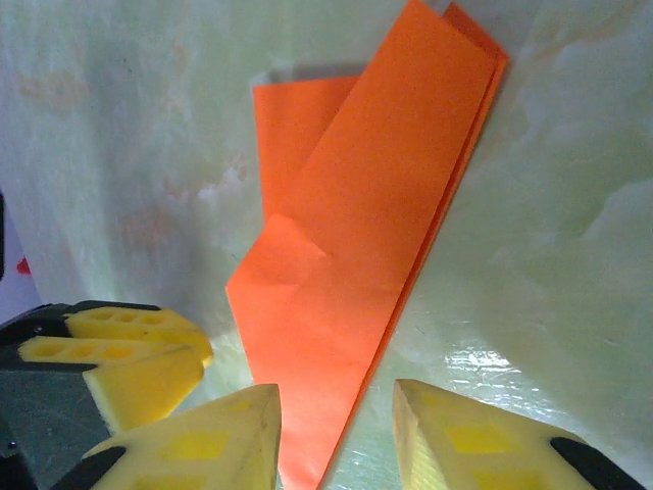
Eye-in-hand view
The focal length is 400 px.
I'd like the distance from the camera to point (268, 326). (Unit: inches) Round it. 5 inches
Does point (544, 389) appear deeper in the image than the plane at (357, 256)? no
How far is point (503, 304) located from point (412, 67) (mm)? 60 millimeters
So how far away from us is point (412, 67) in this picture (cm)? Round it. 9 centimeters
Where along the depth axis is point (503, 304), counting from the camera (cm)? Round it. 9 centimeters
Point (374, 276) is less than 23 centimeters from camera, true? yes
